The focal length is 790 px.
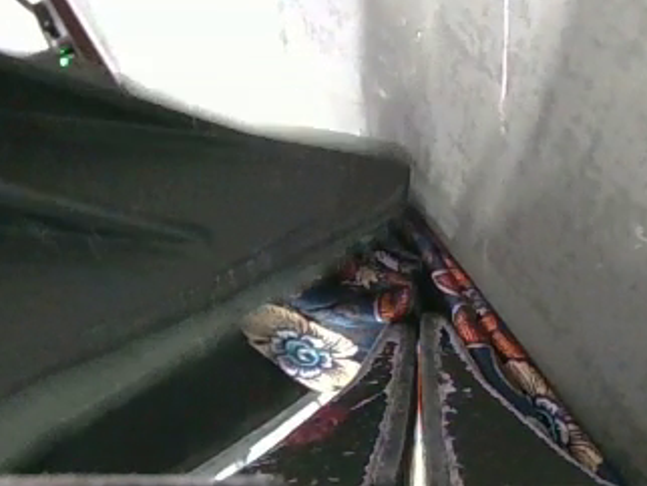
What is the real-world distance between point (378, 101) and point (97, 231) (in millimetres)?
51

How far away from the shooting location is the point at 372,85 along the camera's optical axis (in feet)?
0.44

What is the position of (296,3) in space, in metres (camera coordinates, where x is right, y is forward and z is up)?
(-0.005, 0.150, 0.045)

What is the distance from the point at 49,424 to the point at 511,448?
68 mm

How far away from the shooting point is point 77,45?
1.639 ft

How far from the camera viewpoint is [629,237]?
0.285 feet

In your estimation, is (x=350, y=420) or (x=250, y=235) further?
(x=250, y=235)

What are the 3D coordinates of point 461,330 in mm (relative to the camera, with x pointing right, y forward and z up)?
(23, 132, -15)

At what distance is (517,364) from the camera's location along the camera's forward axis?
0.13 metres

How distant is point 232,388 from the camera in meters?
0.16

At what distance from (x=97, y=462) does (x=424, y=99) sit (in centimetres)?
9.0

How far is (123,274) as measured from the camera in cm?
11.6

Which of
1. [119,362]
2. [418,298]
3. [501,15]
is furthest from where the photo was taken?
[418,298]

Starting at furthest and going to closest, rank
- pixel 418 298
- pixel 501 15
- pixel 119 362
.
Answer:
pixel 418 298, pixel 119 362, pixel 501 15

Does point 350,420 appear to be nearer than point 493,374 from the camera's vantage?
Yes

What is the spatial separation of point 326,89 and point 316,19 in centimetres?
1.7

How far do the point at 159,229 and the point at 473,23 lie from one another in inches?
2.11

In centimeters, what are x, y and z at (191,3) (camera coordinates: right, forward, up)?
(-3.6, 22.4, 6.7)

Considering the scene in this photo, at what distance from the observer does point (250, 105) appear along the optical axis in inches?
8.65

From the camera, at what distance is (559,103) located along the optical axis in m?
0.09

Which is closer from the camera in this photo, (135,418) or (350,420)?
(350,420)

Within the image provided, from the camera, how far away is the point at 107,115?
13.1 cm
